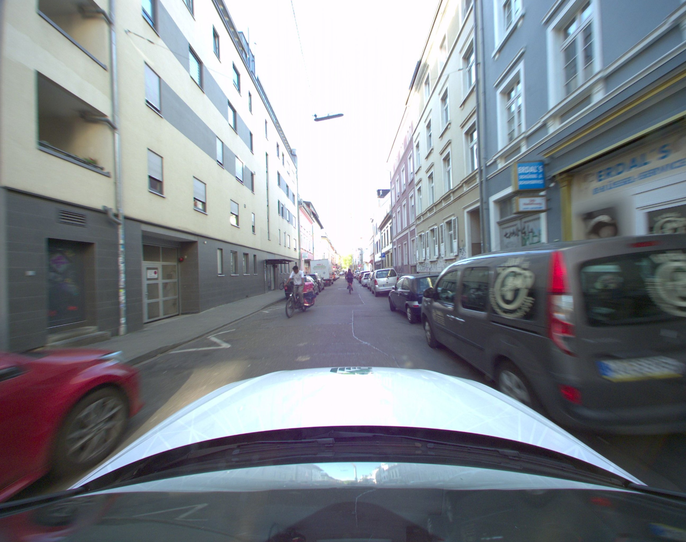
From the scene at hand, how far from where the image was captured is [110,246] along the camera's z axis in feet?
23.1

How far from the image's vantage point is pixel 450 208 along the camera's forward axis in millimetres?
13172

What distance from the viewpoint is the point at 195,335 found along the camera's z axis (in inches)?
278

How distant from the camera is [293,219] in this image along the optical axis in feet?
104

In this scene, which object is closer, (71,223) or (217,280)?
(71,223)

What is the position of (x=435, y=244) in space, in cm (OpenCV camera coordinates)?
(524, -146, 1534)

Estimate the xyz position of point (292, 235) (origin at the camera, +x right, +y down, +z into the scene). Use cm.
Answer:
(-664, -400, 3059)

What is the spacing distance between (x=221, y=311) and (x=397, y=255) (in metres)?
19.9

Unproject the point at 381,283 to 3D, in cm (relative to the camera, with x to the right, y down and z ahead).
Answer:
(207, 85, 1566)

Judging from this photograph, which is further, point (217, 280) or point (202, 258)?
point (217, 280)

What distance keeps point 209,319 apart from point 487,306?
31.1ft

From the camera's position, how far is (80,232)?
20.4 ft

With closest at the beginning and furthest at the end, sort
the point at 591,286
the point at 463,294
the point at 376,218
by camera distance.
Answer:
the point at 591,286 → the point at 463,294 → the point at 376,218

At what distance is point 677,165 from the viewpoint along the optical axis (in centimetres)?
425

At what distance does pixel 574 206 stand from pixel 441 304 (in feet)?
15.2

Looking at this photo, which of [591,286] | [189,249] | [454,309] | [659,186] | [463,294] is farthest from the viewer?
[189,249]

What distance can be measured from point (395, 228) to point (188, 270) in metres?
22.8

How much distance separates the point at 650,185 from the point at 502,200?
4.45 m

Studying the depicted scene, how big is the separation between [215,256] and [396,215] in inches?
785

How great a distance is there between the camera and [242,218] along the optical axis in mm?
16158

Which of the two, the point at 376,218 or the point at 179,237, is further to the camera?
the point at 376,218

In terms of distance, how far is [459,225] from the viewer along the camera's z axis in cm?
1211

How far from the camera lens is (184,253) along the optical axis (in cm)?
1115
